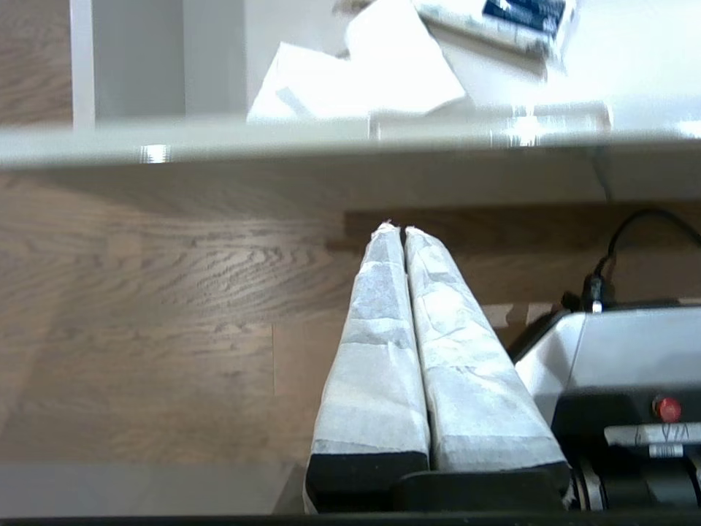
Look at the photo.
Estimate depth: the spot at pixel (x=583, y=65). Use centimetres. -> 44.4
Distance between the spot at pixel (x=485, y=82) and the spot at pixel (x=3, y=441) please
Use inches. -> 40.4
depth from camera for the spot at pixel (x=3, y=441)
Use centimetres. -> 88.1
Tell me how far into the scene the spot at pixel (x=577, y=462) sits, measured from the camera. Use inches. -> 24.6
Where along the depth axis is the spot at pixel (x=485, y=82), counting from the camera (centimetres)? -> 44.9
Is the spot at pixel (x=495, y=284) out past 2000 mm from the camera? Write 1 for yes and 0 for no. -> 0
